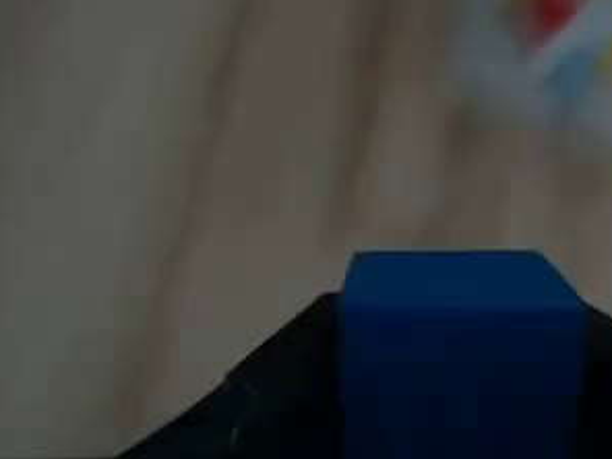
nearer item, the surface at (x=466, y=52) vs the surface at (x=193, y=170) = the surface at (x=193, y=170)
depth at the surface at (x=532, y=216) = 401 mm
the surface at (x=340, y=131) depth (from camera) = 381 mm
